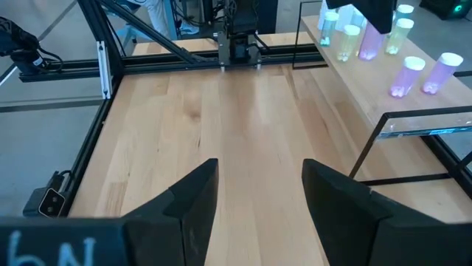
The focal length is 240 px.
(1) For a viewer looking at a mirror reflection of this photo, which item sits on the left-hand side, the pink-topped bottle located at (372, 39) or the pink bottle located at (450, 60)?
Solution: The pink bottle.
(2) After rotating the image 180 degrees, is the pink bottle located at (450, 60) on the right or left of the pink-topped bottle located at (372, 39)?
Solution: Left.
